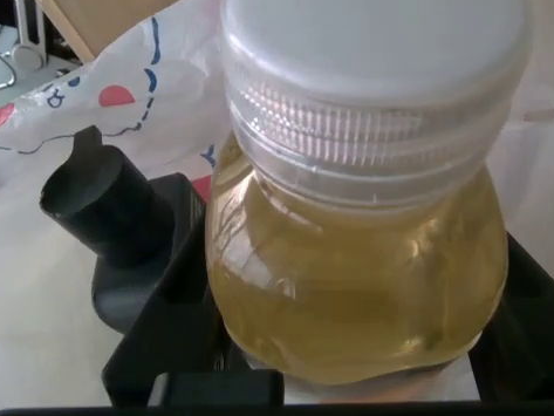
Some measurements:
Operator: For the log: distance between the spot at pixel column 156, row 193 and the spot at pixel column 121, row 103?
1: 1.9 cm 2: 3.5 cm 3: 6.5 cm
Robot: 2
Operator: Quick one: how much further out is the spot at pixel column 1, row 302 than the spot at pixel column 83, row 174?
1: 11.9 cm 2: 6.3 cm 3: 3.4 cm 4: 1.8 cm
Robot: 2
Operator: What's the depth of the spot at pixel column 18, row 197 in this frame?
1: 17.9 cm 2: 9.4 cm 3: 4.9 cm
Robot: 1
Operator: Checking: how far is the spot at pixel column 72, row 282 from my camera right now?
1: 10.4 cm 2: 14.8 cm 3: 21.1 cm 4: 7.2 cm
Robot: 3
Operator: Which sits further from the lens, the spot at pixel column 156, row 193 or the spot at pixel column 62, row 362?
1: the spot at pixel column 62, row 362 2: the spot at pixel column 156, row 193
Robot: 1
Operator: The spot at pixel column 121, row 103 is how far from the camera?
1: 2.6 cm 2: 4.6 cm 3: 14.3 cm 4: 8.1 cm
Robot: 3
